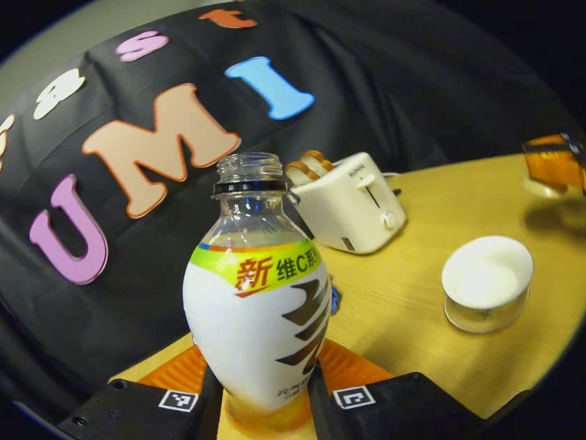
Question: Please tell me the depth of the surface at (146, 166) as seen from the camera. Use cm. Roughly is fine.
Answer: 47cm

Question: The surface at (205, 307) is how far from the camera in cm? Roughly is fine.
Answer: 7cm

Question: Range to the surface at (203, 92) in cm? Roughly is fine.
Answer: 53cm

